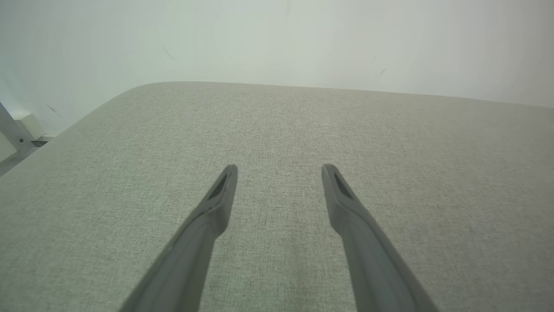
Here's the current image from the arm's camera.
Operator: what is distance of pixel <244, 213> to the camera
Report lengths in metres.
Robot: 0.181 metres
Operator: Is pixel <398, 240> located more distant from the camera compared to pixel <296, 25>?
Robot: no
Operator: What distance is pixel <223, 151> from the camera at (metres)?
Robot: 0.235 metres
